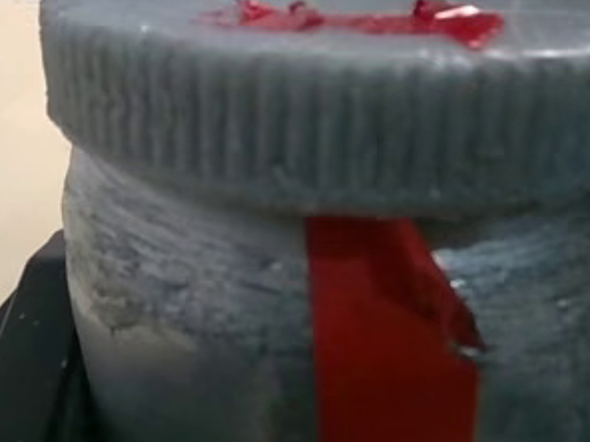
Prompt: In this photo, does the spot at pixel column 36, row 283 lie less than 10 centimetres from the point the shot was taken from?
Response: Yes.

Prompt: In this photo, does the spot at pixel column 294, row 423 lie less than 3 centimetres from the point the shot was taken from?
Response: No.

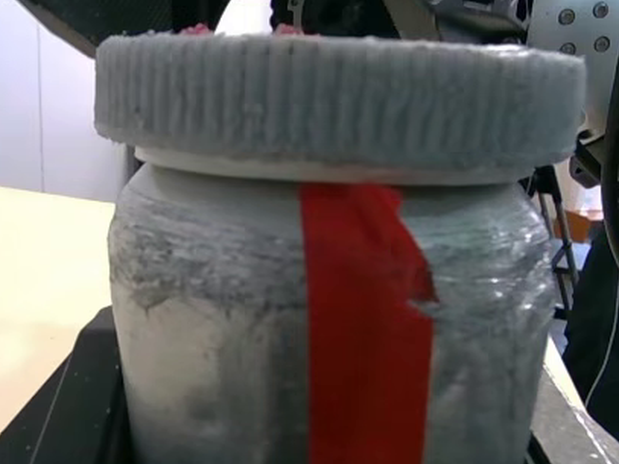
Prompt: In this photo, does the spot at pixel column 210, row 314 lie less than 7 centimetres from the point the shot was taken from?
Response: Yes.

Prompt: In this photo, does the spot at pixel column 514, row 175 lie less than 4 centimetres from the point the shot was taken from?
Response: No.

